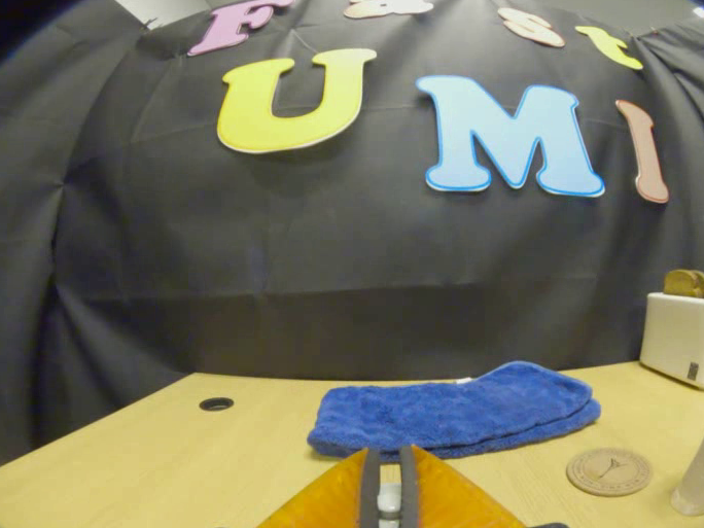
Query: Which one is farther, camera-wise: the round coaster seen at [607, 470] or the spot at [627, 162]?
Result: The spot at [627, 162]
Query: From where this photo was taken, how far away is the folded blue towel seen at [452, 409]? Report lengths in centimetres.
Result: Around 35 cm
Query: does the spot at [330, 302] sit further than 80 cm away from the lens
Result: No
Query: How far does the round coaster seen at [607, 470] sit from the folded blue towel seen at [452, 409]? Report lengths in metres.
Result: Around 0.21 m
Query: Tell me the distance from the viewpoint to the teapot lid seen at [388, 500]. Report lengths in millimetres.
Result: Around 82 mm
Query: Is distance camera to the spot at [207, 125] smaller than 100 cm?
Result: Yes
